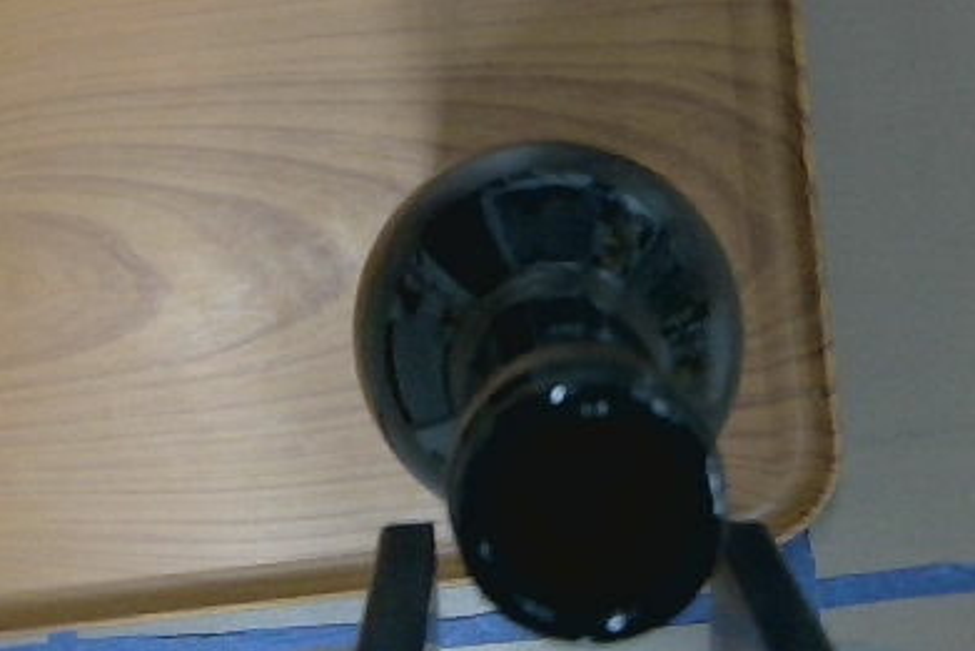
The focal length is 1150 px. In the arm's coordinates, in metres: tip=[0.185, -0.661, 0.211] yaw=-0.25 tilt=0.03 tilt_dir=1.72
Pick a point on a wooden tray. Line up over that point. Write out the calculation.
Wooden tray: pixel (113, 143)
Going straight down, the gripper lands at: (531, 308)
Offset right in the image ≈ -0.132 m
Offset up in the image ≈ 0.055 m
Image right, in the arm's axes = (cos(yaw), sin(yaw)) = (cos(-0.25), sin(-0.25)) = (0.969, -0.247)
Image up, in the arm's axes = (-sin(yaw), cos(yaw)) = (0.247, 0.969)
Move = offset right · image right + offset up · image up = -0.132 · (0.969, -0.247) + 0.055 · (0.247, 0.969) = (-0.114, 0.086) m
New position = tip + move = (0.185, -0.661) + (-0.114, 0.086) = (0.071, -0.575) m
Length of the move = √((-0.114)² + 0.086²) = 0.143 m
Lined up already (within 0.02 m)? 0.143 ≥ 0.02, so no
